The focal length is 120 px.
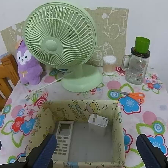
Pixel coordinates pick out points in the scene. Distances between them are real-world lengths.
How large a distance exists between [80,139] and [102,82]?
252 millimetres

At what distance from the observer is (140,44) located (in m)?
0.34

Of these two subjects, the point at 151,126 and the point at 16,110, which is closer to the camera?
the point at 151,126

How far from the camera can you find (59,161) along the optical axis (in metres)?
0.17

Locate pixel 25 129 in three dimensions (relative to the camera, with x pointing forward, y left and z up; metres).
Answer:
(0.344, 0.204, -0.146)

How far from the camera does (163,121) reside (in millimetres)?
300

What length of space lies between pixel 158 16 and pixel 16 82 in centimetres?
80.5

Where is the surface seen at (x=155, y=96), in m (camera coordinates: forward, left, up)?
(0.387, -0.271, -0.038)

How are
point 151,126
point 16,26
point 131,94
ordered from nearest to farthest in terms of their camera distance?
1. point 151,126
2. point 131,94
3. point 16,26

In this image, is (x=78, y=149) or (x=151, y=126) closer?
(x=78, y=149)

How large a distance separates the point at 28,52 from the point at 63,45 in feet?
0.86

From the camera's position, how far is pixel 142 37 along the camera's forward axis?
0.35 metres

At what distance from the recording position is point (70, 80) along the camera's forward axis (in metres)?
0.48

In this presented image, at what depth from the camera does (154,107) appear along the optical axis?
0.35m

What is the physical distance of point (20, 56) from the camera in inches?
18.31

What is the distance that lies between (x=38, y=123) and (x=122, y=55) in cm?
45.5

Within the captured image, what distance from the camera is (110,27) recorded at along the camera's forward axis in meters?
0.45
